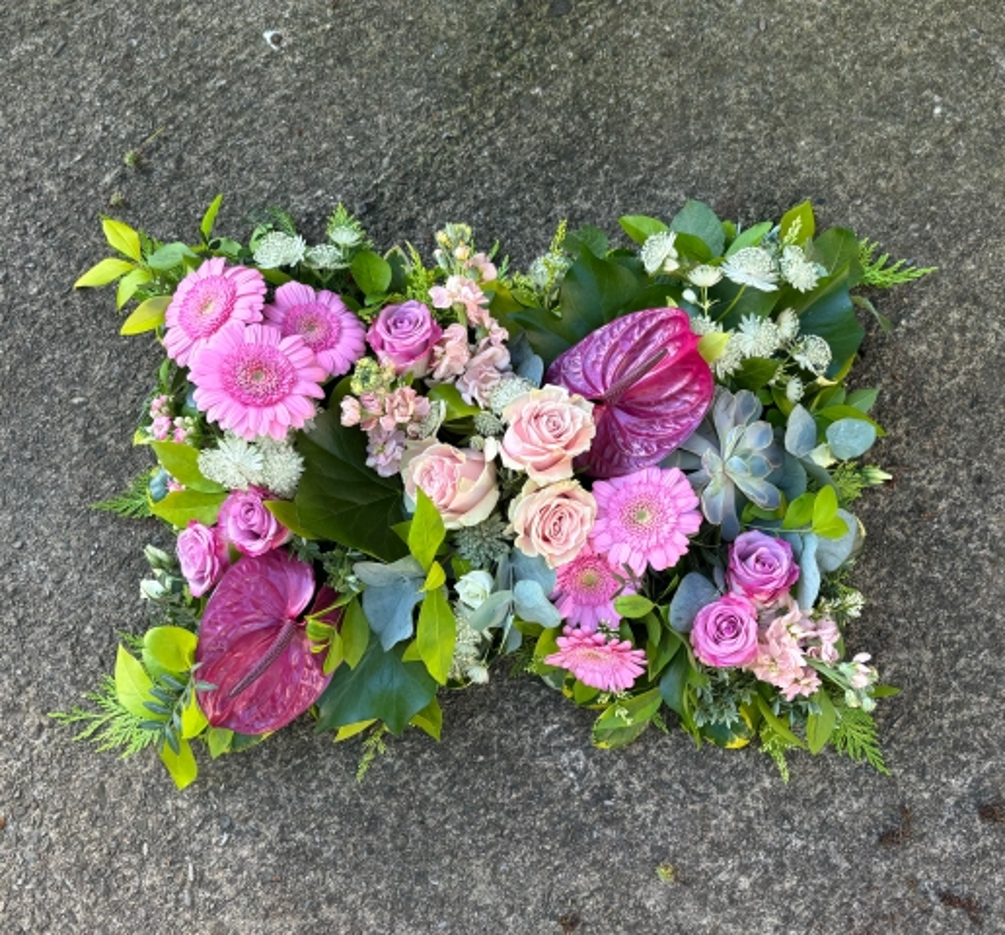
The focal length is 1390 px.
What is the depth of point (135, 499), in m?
1.09
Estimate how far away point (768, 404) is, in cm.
98.7
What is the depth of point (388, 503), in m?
0.95
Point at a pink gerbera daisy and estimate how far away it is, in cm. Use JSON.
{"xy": [256, 380], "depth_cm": 88.5}
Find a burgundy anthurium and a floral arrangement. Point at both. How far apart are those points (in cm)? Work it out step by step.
Burgundy anthurium: pixel (260, 645), depth ~ 94.9 cm
Floral arrangement: pixel (499, 480), depth ~ 94.0 cm
Difference in the image plane ~ 19.8 cm
Depth difference = 94.9 - 94.0 = 0.9 cm
Total distance = sqrt(difference in the image plane**2 + depth difference**2) = sqrt(19.8**2 + 0.9**2) = 19.8 cm
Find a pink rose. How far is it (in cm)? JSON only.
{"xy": [450, 482], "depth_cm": 89.5}
